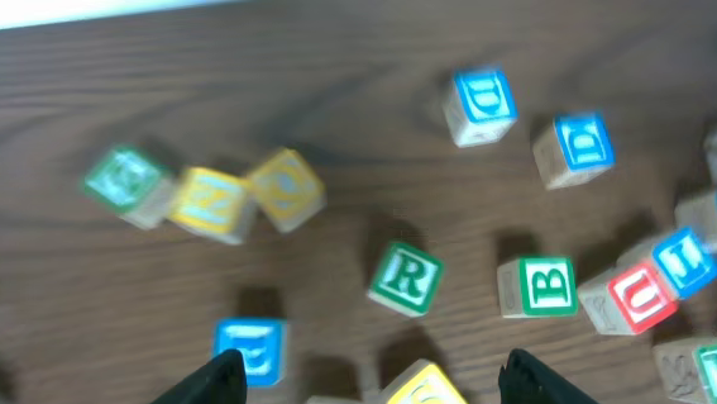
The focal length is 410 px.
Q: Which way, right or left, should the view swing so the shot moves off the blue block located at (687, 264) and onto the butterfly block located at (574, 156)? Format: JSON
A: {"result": "left"}
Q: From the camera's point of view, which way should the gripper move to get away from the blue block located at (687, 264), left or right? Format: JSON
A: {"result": "left"}
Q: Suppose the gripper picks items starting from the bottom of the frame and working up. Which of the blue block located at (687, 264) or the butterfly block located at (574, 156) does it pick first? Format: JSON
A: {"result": "the blue block"}
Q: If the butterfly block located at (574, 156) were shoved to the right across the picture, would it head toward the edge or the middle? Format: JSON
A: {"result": "the edge"}
